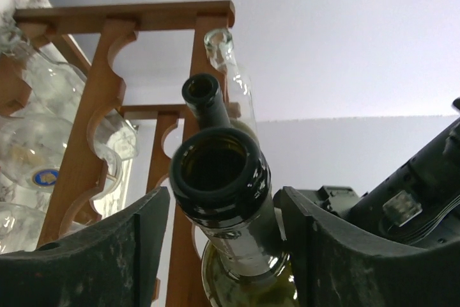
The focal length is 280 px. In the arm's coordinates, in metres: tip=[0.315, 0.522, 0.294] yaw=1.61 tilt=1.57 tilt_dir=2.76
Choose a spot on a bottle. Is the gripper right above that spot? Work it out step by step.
Bottle: at (219, 169)
Going straight down, the gripper lands at: (225, 190)
Offset right in the image ≈ -0.051 m
Offset up in the image ≈ 0.000 m
Image right, in the arm's axes = (cos(yaw), sin(yaw)) = (cos(1.61), sin(1.61)) = (-0.039, 0.999)
Image up, in the arm's axes = (-sin(yaw), cos(yaw)) = (-0.999, -0.039)
Move = offset right × image right + offset up × image up = -0.051 × (-0.039, 0.999) + 0.000 × (-0.999, -0.039) = (0.002, -0.051) m
Target = tip + move = (0.315, 0.522) + (0.002, -0.051) = (0.317, 0.471) m
Length of the move = √(0.002² + (-0.051)²) = 0.051 m
Lined up (within 0.02 m)? 0.051 ≥ 0.02, so no
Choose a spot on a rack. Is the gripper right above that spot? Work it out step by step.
Rack: at (117, 22)
Going straight down, the gripper lands at: (225, 190)
Offset right in the image ≈ 0.122 m (measured in the arm's xy plane; from this camera angle, the point appears left of the landing spot)
Offset up in the image ≈ 0.221 m
Image right, in the arm's axes = (cos(yaw), sin(yaw)) = (cos(1.61), sin(1.61)) = (-0.039, 0.999)
Image up, in the arm's axes = (-sin(yaw), cos(yaw)) = (-0.999, -0.039)
Move = offset right × image right + offset up × image up = 0.122 × (-0.039, 0.999) + 0.221 × (-0.999, -0.039) = (-0.226, 0.113) m
Target = tip + move = (0.315, 0.522) + (-0.226, 0.113) = (0.089, 0.635) m
Length of the move = √((-0.226)² + 0.113²) = 0.253 m
Lined up (within 0.02 m)? 0.253 ≥ 0.02, so no
